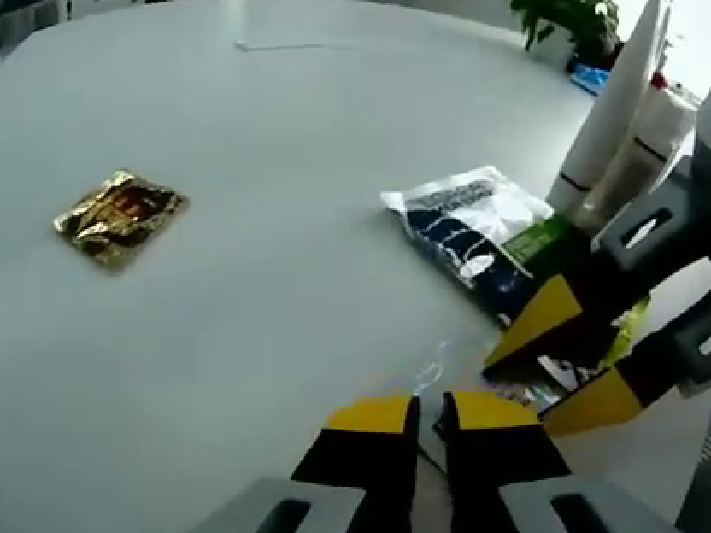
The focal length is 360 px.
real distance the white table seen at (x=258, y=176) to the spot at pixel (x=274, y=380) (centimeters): 12.9
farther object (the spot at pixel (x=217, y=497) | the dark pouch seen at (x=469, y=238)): dark pouch seen at (x=469, y=238)
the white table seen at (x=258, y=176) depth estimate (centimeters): 21.1
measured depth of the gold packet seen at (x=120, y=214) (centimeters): 16.9
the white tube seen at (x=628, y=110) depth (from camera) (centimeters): 15.9
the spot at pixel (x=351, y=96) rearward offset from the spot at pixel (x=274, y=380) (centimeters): 19.2
